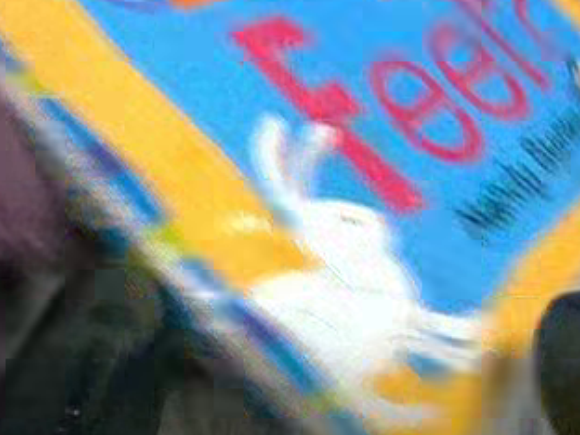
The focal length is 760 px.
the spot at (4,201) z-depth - 3.9 inches.
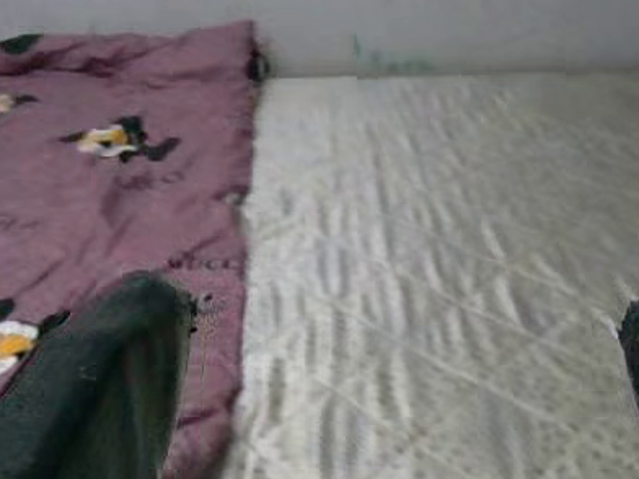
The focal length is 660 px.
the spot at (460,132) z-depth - 44.4 inches.
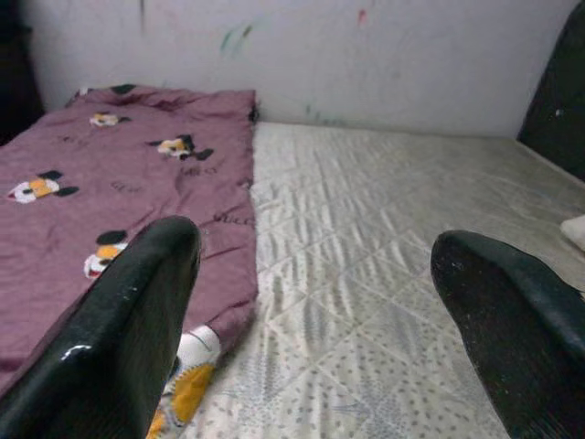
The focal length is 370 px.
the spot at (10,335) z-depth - 19.2 inches.
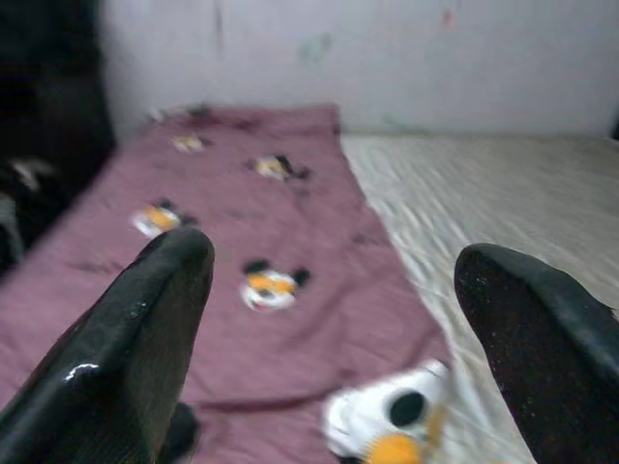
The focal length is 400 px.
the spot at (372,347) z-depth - 21.2 inches.
